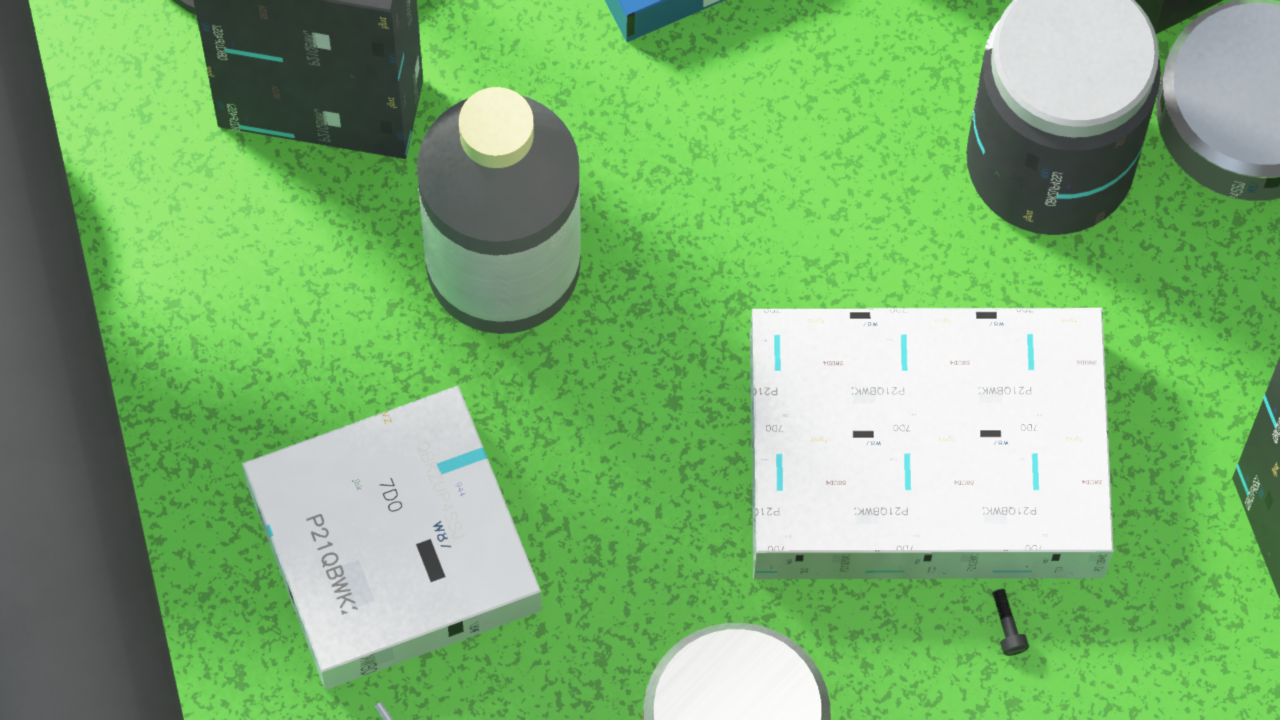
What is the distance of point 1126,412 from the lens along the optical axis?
76.83 inches

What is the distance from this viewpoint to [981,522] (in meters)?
1.894

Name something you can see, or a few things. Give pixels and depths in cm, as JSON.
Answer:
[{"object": "jar", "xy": [1062, 111], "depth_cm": 187.3}, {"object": "bottle", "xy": [500, 211], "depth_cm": 185.6}]

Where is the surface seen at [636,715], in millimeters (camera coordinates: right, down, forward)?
(-1, 149, 1901)

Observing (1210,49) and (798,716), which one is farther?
(1210,49)

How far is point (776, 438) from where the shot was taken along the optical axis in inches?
75.06

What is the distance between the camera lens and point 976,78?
79.02 inches

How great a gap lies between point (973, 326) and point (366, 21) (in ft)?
0.950

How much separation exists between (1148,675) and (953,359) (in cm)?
15.6

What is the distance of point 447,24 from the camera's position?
6.608ft

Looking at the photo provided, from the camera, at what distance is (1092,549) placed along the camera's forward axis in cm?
189.0

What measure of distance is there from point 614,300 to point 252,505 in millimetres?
181

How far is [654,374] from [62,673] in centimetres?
43.6

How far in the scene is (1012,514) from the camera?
1.895 m

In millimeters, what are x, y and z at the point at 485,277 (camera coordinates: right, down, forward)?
(-65, -35, 1902)

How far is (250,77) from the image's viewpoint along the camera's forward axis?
193.7 cm
